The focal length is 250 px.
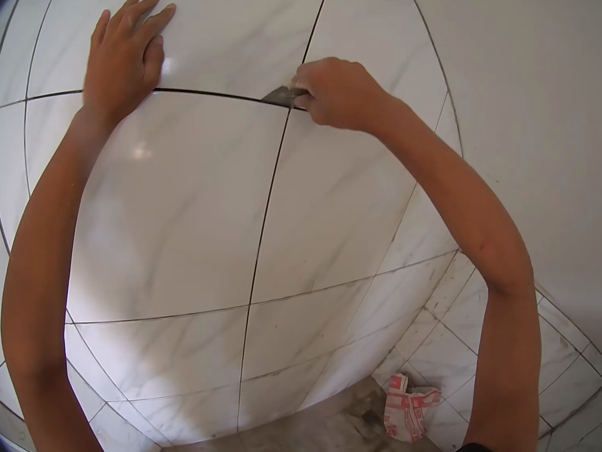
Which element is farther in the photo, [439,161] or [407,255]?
[407,255]

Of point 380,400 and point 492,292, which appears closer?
point 492,292

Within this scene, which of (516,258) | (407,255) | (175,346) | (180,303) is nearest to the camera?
(516,258)

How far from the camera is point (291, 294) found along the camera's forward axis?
1.851 ft

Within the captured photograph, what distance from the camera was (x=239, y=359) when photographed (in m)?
0.617

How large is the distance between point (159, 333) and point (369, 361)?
1.298 meters

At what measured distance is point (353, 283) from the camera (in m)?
0.684

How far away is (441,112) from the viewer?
1.631 feet

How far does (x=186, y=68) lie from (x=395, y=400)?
177.7 cm

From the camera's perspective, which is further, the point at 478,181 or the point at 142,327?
the point at 142,327

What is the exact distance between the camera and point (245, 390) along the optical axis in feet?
2.439

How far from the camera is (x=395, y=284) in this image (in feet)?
2.822

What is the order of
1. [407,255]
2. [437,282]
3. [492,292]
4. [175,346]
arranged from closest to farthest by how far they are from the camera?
[492,292] → [175,346] → [407,255] → [437,282]

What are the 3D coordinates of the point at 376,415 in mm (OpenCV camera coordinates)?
(500, 1306, 1286)

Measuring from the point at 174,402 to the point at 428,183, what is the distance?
3.041 feet

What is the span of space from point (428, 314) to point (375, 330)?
0.439 meters

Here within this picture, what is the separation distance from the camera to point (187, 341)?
475 millimetres

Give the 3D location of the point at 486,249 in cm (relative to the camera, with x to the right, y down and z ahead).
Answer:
(19.5, 2.5, 20.8)

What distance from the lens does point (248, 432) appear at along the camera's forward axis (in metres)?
1.030

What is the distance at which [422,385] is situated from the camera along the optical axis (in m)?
1.136

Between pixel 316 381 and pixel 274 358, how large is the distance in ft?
1.661

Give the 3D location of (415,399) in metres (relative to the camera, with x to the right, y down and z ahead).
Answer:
(0.652, 1.019, 1.080)

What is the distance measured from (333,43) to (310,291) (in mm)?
642
